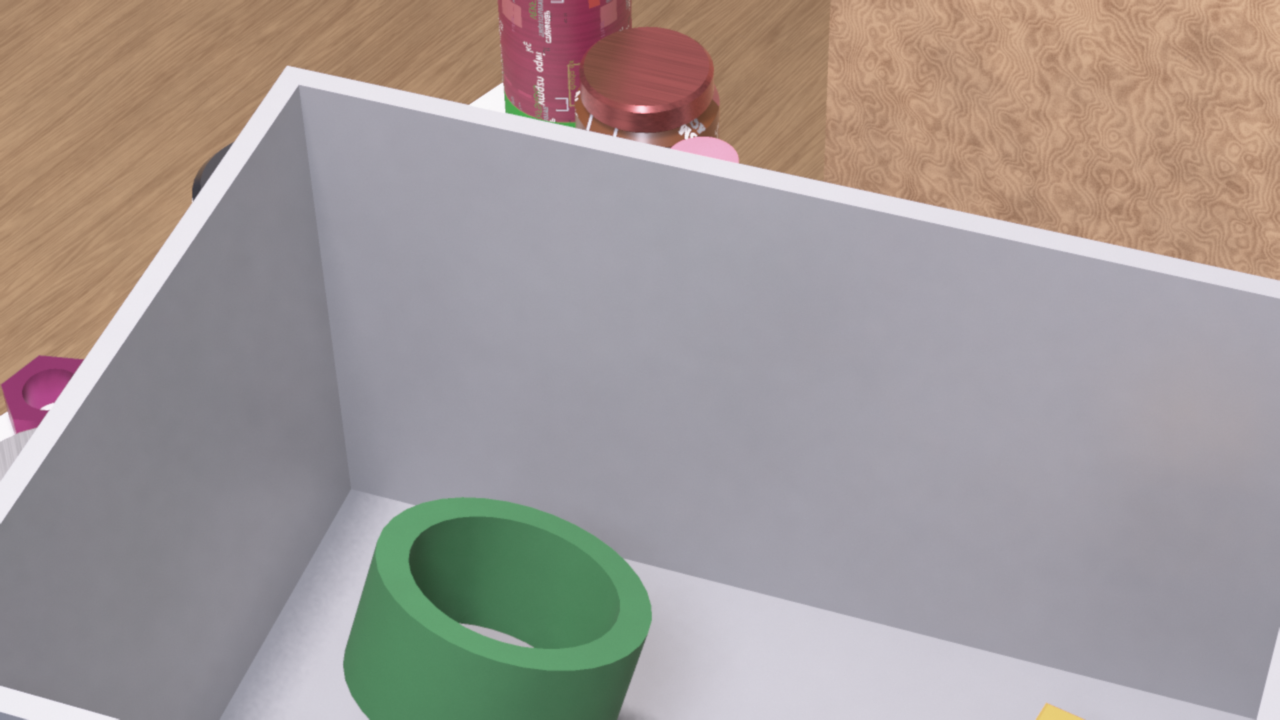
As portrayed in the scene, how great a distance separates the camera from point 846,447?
1.07 m

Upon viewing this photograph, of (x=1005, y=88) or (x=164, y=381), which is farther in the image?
(x=1005, y=88)

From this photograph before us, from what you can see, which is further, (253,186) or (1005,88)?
(1005,88)

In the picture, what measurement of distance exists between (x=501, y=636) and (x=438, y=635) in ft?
0.60

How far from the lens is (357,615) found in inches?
39.17

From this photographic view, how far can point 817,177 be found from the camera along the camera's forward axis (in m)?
2.52

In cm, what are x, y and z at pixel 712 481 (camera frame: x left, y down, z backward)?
(-2.8, 4.7, -111.3)

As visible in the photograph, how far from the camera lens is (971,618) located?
1.12 metres

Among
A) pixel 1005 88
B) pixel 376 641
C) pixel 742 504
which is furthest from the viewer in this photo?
pixel 1005 88

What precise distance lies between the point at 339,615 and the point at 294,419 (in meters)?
0.09

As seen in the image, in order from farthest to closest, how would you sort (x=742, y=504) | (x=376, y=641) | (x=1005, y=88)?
(x=1005, y=88)
(x=742, y=504)
(x=376, y=641)

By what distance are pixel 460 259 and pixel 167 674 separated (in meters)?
0.19

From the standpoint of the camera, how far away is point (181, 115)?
8.510ft

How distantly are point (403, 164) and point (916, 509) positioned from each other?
233 millimetres

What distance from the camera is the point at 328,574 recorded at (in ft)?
3.81

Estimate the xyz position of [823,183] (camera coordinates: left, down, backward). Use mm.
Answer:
(-64, -61, -998)

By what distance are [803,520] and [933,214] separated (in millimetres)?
172

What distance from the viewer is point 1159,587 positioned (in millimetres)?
1068

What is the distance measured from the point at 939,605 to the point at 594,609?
16.4 cm

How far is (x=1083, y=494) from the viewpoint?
104.8 cm

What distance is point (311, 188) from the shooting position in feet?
3.53

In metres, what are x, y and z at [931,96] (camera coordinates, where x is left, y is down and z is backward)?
(-0.162, -0.146, -1.591)
